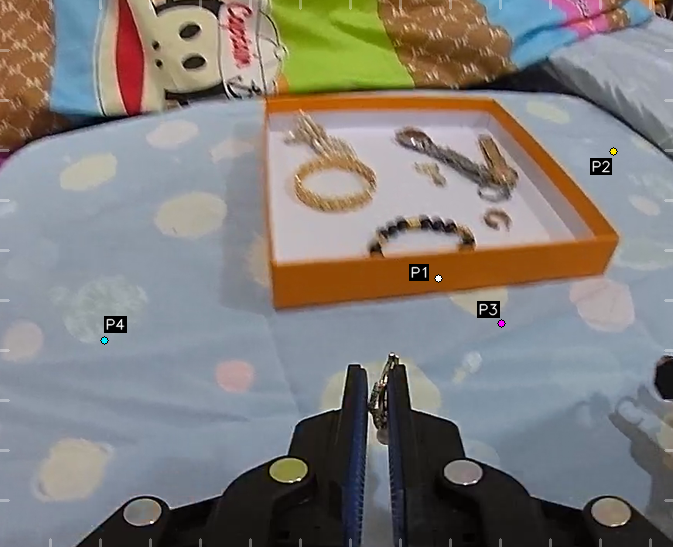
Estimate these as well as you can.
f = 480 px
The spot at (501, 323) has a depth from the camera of 245 millimeters.
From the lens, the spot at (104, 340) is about 231 millimeters away.
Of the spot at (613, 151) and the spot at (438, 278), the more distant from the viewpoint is the spot at (613, 151).
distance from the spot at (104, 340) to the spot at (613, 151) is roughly 455 millimeters
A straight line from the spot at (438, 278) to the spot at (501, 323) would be 42 millimeters long.
